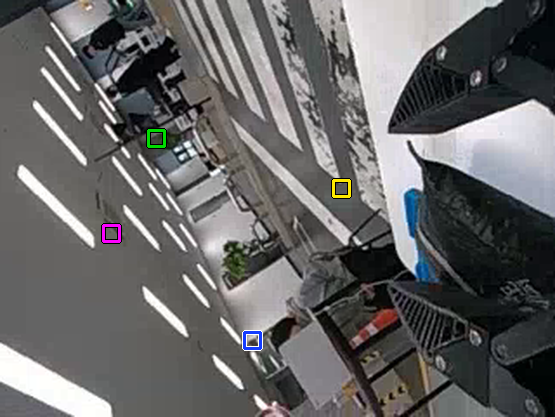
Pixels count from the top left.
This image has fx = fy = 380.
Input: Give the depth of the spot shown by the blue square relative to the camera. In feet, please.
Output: 25.1 feet from the camera.
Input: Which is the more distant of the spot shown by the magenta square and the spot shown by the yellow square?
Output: The spot shown by the magenta square is further away.
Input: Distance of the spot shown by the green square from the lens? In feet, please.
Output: That's 26.0 feet.
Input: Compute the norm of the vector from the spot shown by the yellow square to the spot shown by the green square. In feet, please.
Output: My estimate is 18.1 feet.
